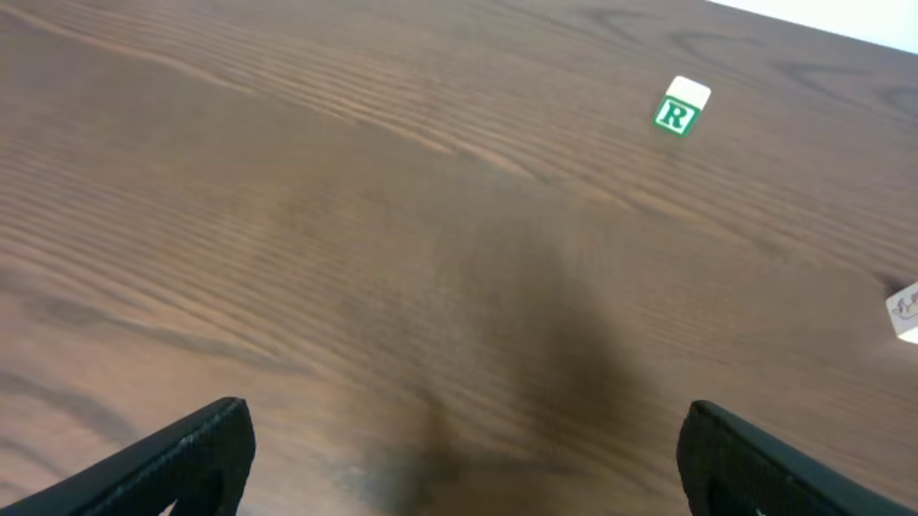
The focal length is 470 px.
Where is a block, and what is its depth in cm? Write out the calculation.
Pixel: (683, 102)
Edges: (665, 97), (699, 115)
Apparent size = √((699 − 665)² + (115 − 97)²) = 38 px
Actual size ≈ 2.9 cm
Depth = focal length × actual size / apparent size = 470 × 2.9 / 38 = 35.9 cm
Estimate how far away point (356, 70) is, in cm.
38.6
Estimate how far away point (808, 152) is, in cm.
38.2
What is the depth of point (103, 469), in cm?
6.3
